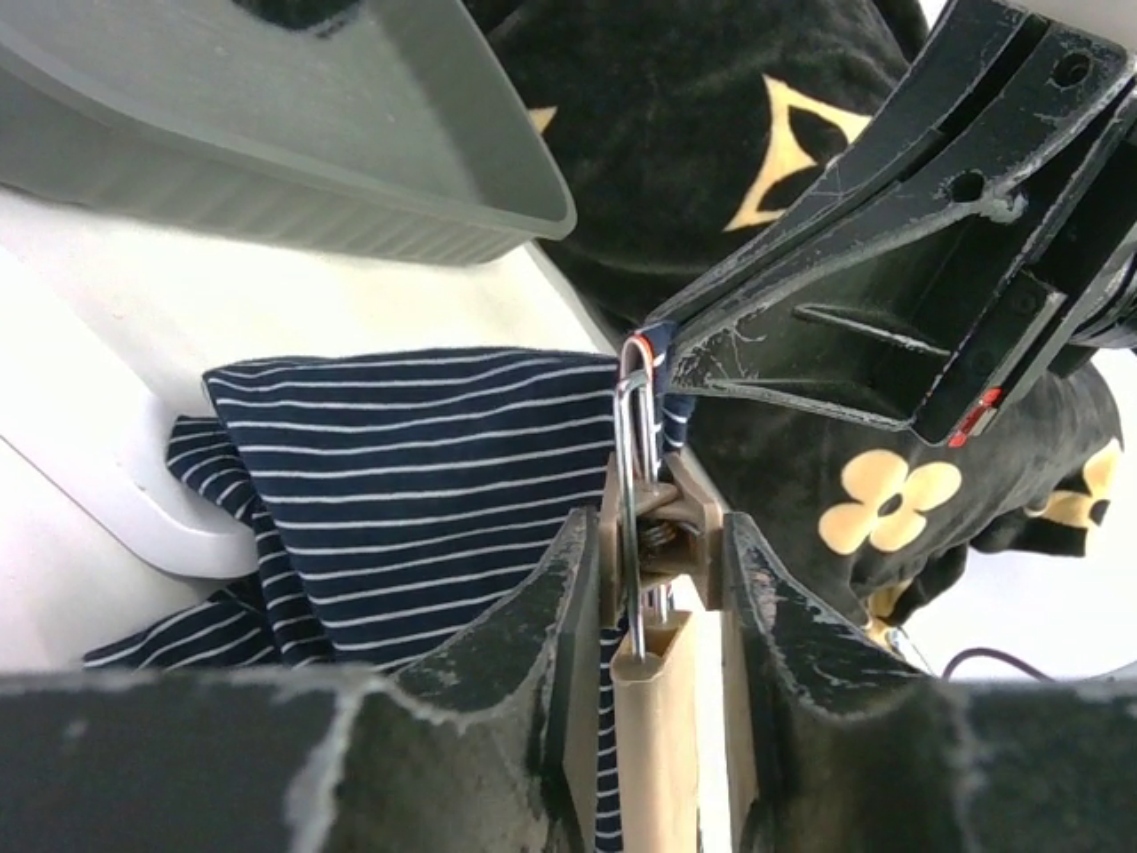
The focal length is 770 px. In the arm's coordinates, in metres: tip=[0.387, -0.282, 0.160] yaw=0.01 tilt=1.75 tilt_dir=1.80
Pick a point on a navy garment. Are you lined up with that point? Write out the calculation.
Navy garment: at (405, 466)
Where the gripper would land, going straight down: (666, 525)
Gap right in the image ≈ -0.024 m
Gap up in the image ≈ 0.057 m
Image right, in the arm's axes = (cos(yaw), sin(yaw)) = (cos(0.01), sin(0.01)) = (1.000, 0.010)
Image up, in the arm's axes = (-sin(yaw), cos(yaw)) = (-0.010, 1.000)
Move = gap right × image right + gap up × image up = -0.024 × (1.000, 0.010) + 0.057 × (-0.010, 1.000) = (-0.025, 0.057) m
Goal = tip + move = (0.387, -0.282) + (-0.025, 0.057) = (0.362, -0.225) m
Distance to move = √((-0.025)² + 0.057²) = 0.062 m
Lined up (within 0.02 m)? 0.062 ≥ 0.02, so no
